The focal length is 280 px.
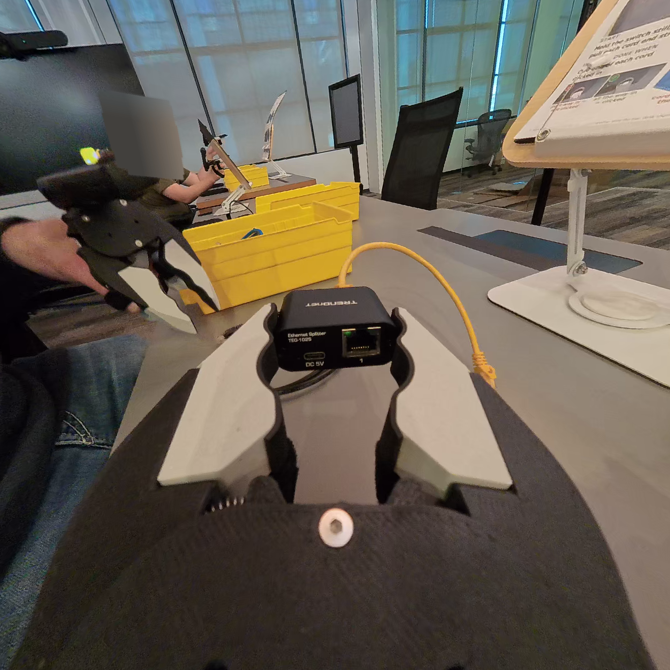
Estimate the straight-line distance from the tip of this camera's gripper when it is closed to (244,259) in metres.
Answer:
0.32

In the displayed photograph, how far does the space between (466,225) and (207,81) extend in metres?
5.13

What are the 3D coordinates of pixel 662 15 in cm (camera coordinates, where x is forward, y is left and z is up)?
(25.1, -29.2, 28.5)

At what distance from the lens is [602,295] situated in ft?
1.07

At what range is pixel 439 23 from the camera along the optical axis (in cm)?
444.4

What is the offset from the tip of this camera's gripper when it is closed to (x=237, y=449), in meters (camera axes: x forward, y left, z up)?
(-0.086, 0.023, -0.042)

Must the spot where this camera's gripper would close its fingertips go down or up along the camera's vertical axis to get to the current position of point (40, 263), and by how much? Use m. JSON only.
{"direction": "up", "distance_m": 0.058}

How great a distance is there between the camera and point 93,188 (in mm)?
224

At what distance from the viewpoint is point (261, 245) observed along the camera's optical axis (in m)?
0.42

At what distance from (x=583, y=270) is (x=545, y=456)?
41.4cm

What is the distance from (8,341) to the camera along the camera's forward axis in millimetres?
448

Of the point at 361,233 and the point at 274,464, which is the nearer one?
the point at 274,464

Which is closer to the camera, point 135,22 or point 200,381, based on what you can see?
point 200,381

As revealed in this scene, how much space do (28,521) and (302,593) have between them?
1.006 ft

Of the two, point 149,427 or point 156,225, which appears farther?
point 156,225

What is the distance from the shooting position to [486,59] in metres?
4.92

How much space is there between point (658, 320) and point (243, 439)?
41.1 cm

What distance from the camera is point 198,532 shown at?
0.159ft

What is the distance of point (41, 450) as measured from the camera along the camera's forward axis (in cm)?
24.3

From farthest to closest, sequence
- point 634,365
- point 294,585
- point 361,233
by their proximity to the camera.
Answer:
point 361,233
point 634,365
point 294,585

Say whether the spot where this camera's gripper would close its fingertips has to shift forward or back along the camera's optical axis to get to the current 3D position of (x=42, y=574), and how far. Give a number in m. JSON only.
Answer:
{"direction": "forward", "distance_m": 0.047}

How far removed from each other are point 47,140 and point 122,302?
12.468 feet

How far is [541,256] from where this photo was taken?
0.47m

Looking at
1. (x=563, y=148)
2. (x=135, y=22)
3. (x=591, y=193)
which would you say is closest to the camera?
(x=563, y=148)

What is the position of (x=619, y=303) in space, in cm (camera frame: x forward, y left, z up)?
(31.2, -31.6, 3.5)

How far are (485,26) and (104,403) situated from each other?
7323 millimetres

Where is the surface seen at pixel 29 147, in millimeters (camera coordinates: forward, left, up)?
(2586, 2807, 1729)
